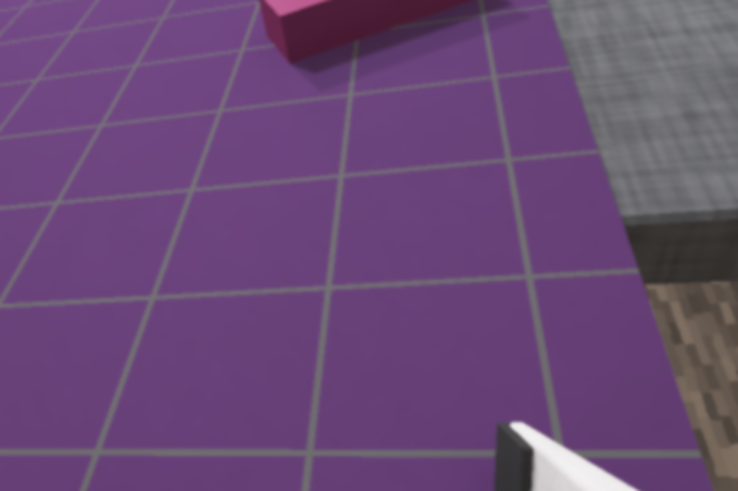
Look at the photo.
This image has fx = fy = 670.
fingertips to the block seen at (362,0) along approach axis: 176 millimetres
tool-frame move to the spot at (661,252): Right 122 millimetres, up 39 millimetres and forward 66 millimetres
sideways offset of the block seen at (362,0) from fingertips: Right 44 millimetres
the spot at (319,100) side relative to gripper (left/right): Right
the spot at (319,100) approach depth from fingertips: 149 millimetres
